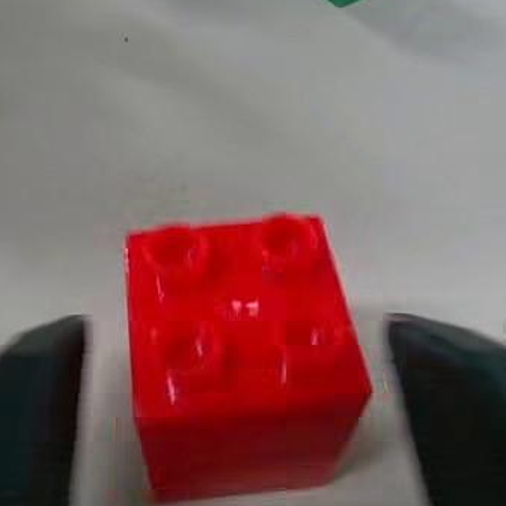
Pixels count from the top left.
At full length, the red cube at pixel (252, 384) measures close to 43 millimeters.
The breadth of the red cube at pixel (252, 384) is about 31 millimeters.
